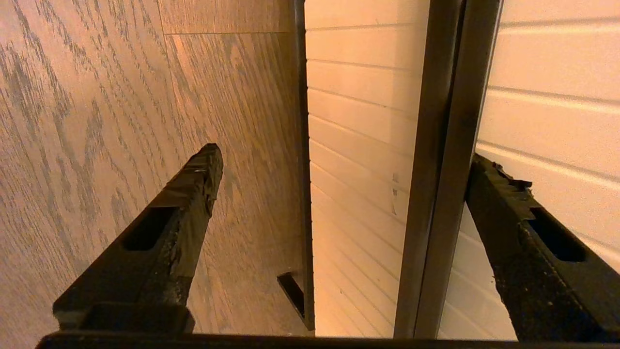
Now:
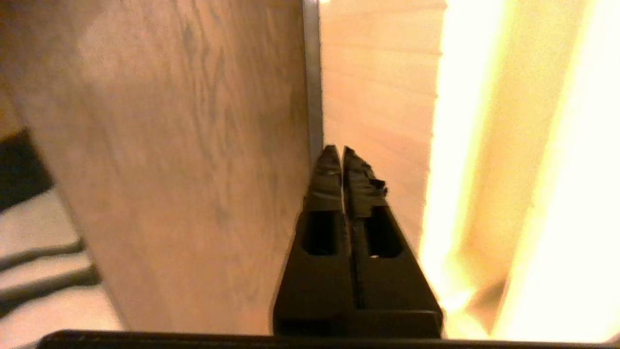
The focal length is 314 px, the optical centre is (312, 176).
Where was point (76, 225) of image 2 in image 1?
out of view
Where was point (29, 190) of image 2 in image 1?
out of view
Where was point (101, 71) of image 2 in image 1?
out of view
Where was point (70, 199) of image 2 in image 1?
out of view
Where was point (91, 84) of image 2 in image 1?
out of view
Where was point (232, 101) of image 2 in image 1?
[123, 183]
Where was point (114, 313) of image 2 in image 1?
out of view
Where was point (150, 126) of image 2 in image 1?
out of view
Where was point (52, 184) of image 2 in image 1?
out of view
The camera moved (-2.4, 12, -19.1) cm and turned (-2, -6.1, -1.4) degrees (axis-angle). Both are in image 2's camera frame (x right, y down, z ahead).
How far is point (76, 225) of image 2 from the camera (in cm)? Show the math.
Match in image 1: out of view, so can't triangulate
Depth ≈ 50.8 cm
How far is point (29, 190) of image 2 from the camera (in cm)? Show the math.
Match in image 1: out of view, so can't triangulate
Depth ≈ 46.4 cm
